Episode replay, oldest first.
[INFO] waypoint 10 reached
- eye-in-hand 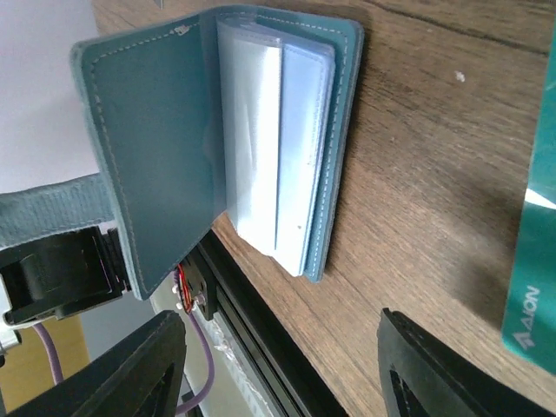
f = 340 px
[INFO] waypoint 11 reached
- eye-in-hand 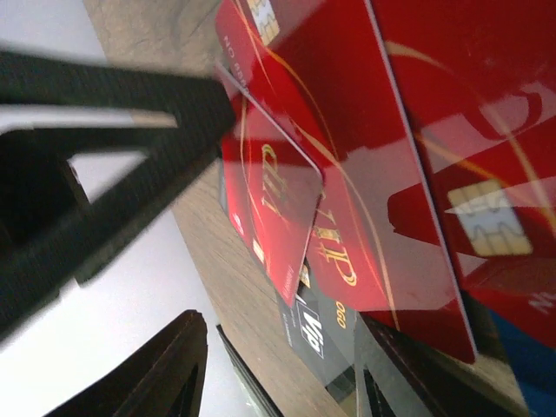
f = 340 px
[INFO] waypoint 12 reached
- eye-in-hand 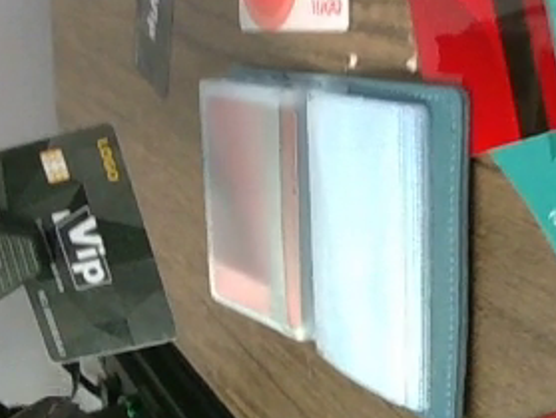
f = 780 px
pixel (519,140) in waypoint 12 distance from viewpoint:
8 in
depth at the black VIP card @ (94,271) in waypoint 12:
12 in
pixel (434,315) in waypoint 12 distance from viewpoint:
9 in
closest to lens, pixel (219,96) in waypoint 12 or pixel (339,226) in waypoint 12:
Pixel (339,226) in waypoint 12
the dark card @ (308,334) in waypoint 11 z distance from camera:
6 in
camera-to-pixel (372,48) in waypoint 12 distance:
10 in
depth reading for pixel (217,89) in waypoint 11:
3 in
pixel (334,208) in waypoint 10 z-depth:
5 in
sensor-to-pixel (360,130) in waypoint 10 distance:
4 in
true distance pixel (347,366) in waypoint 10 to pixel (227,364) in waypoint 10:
9 in
